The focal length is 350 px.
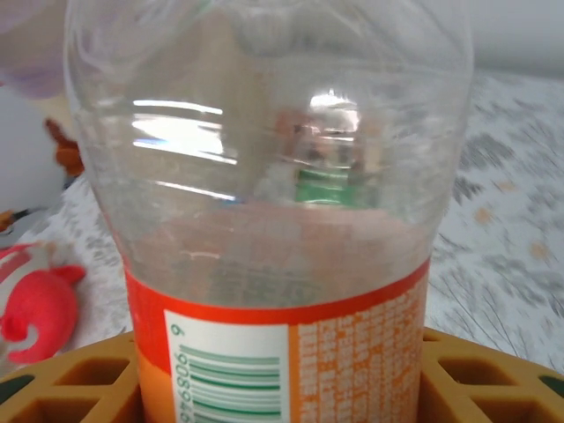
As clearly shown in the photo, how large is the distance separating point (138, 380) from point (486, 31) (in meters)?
0.570

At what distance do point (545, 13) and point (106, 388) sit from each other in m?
0.555

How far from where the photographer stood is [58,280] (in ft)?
1.588

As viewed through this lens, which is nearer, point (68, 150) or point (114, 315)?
point (114, 315)

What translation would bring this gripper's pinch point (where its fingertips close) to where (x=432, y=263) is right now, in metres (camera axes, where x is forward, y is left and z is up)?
(0.259, -0.152, -0.020)

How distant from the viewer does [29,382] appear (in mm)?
62

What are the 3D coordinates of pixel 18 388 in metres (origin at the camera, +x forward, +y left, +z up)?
(0.060, 0.046, -0.031)

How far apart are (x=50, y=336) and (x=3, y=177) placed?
39.7 centimetres

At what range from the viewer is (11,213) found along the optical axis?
69.0 centimetres

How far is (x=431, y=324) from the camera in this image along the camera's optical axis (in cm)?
32.3

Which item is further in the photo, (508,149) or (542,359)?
(508,149)

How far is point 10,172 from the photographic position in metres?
0.663

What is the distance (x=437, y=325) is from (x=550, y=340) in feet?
0.280

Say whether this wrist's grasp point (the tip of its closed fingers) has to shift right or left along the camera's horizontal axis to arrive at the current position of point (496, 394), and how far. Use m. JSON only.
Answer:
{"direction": "right", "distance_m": 0.036}

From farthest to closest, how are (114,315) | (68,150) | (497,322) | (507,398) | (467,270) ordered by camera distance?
(68,150)
(114,315)
(467,270)
(497,322)
(507,398)

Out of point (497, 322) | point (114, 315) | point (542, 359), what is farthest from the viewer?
point (114, 315)

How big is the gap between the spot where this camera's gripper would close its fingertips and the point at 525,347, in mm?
292

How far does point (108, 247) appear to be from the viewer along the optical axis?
0.543 metres

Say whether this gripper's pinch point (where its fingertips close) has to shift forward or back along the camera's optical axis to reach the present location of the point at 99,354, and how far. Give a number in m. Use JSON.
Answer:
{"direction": "back", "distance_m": 0.022}

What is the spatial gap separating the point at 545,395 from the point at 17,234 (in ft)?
2.897

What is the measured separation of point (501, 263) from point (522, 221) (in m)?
0.051

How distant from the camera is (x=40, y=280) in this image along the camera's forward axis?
1.531ft

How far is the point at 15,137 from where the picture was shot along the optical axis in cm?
64.8

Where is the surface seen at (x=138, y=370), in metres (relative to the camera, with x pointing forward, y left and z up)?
(0.062, 0.026, -0.029)

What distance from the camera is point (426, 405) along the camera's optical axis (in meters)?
0.065

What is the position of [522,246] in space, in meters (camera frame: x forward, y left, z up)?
(0.329, -0.229, -0.034)
